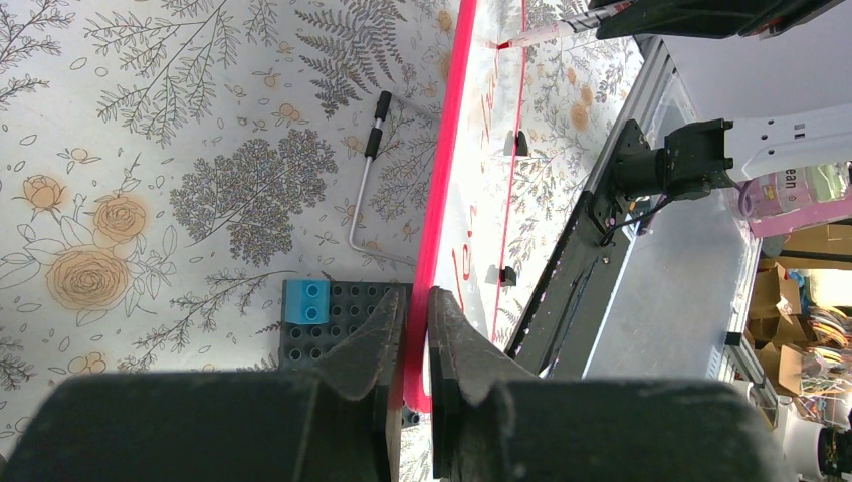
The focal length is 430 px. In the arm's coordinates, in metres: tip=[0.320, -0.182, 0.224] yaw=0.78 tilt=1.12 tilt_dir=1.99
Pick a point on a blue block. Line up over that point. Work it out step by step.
Blue block: pixel (305, 291)
Going straight down, the gripper lands at: (256, 300)
Offset right in the picture ≈ 0.028 m
Offset up in the picture ≈ 0.007 m
Picture right, in the arm's axes = (cos(yaw), sin(yaw)) = (cos(0.78), sin(0.78)) = (0.711, 0.703)
Picture up, in the arm's axes = (-sin(yaw), cos(yaw)) = (-0.703, 0.711)
Move = offset right × picture right + offset up × picture up = 0.028 × (0.711, 0.703) + 0.007 × (-0.703, 0.711) = (0.015, 0.025) m
Goal = tip + move = (0.320, -0.182) + (0.015, 0.025) = (0.335, -0.157) m
Distance to move = √(0.015² + 0.025²) = 0.029 m
Lined up before the move (within 0.02 m)? 0.029 ≥ 0.02, so no
